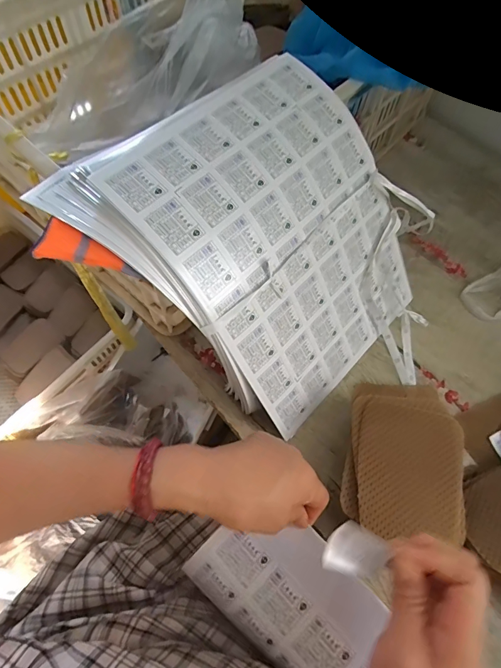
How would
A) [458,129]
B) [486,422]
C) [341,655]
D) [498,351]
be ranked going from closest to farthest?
1. [341,655]
2. [486,422]
3. [498,351]
4. [458,129]

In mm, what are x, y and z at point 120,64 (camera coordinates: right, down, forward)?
(-195, -403, 605)

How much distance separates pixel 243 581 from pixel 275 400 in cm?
16.1

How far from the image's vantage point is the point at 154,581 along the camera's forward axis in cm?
39.4

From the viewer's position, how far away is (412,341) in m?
0.51

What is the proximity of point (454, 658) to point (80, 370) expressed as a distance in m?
0.80

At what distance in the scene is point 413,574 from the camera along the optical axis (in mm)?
259

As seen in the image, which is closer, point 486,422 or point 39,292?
point 486,422

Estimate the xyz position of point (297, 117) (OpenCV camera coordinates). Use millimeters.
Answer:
(46, -211, 394)

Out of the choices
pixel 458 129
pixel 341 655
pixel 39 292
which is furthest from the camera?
pixel 39 292

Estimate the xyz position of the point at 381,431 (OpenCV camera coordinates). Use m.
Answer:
(0.127, 0.094, 0.391)

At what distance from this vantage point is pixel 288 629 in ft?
1.07

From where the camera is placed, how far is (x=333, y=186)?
404 millimetres

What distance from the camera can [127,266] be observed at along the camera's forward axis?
0.33 meters

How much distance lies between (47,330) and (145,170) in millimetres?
789

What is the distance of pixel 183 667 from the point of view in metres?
0.30

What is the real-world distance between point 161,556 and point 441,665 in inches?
10.66

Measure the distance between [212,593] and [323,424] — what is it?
19.9 centimetres

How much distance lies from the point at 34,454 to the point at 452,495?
353 mm

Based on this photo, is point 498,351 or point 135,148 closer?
point 135,148

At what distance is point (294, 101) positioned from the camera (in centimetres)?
39.7

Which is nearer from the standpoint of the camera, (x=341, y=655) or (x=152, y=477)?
(x=152, y=477)

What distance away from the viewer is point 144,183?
0.33 metres
